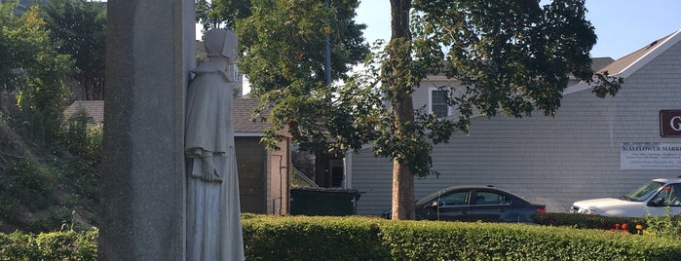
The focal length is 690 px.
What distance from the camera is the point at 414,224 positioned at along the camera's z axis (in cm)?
961

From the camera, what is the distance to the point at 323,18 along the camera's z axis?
501 inches

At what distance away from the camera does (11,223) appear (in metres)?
12.3

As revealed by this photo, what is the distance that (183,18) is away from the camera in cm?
462

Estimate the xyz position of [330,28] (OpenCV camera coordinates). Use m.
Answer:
(-0.18, -1.90, 12.87)

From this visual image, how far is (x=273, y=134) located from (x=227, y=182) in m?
7.92

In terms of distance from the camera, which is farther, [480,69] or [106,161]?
[480,69]

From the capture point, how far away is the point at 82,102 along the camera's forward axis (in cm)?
2538

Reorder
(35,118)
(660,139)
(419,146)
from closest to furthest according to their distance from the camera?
(419,146) → (35,118) → (660,139)

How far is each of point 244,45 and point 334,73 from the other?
1502 centimetres

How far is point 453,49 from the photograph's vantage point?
11977 millimetres

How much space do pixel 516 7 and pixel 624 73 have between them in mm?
11121

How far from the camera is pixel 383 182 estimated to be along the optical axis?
2208 cm

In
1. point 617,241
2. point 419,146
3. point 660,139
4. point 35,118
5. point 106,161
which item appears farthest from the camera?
point 660,139

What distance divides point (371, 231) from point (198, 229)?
17.0ft

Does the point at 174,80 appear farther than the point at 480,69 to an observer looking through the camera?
No

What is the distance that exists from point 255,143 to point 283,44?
22.2 ft

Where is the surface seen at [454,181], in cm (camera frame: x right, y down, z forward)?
(367, 165, 2220)

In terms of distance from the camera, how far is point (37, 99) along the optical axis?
18.1m

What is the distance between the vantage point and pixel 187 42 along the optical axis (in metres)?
4.84

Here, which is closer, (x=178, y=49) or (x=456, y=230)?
(x=178, y=49)

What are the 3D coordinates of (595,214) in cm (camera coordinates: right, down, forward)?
(605, 200, 1636)

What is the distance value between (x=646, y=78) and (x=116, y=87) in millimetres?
20791
